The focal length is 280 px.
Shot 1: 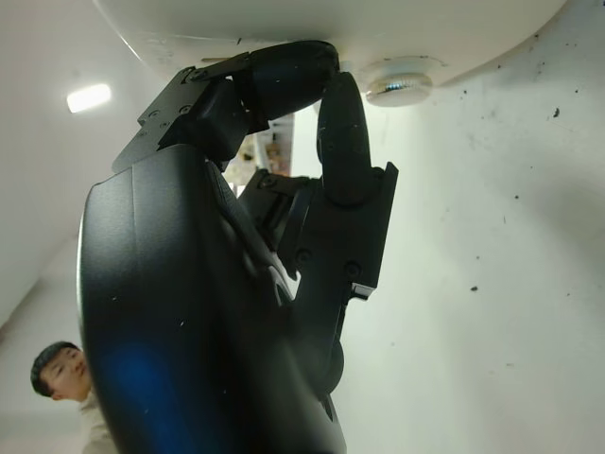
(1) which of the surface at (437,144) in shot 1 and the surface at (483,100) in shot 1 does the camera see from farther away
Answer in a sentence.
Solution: The surface at (437,144) in shot 1 is more distant.
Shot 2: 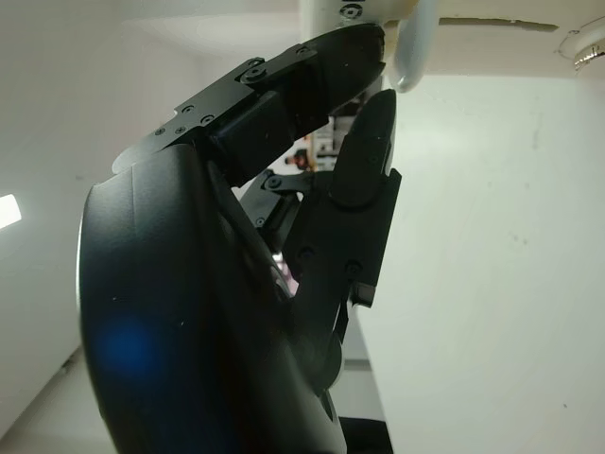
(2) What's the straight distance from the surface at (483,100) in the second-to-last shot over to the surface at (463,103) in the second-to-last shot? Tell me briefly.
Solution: Approximately 12 mm.
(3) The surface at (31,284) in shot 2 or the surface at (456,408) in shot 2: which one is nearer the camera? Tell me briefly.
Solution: The surface at (456,408) in shot 2, I think.
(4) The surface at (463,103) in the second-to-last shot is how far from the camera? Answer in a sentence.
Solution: It's 142 mm away.
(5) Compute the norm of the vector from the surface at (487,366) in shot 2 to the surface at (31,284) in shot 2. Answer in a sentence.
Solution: It's about 3680 mm.
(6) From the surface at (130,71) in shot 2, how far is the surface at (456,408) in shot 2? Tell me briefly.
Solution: Around 3950 mm, point to point.
